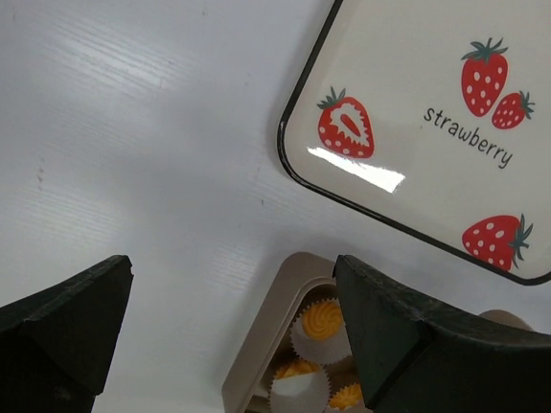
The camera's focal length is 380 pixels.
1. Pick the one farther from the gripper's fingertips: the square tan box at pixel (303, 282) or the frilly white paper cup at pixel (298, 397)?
The frilly white paper cup
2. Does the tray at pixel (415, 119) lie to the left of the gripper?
No
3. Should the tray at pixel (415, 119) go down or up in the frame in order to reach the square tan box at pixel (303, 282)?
Down
